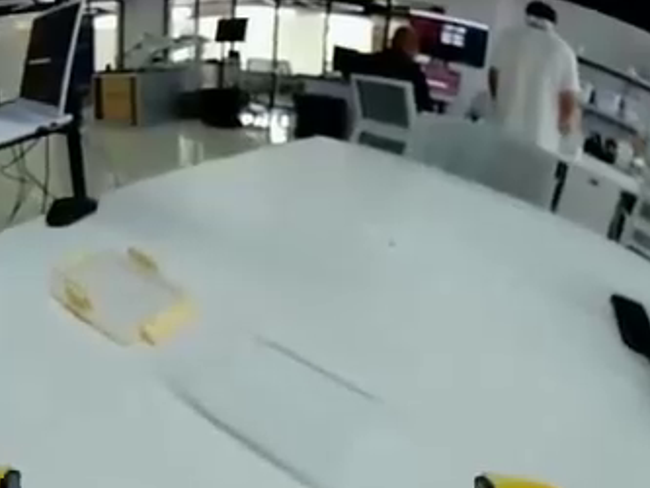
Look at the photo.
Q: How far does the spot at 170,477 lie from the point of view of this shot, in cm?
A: about 24.8 centimetres
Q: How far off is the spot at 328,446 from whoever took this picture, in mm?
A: about 301 millimetres
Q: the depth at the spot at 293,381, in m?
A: about 0.359 metres
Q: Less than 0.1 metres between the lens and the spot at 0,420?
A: no
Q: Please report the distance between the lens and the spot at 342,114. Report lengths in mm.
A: about 4479 millimetres
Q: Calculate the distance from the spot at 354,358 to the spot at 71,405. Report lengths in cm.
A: about 27.1 centimetres
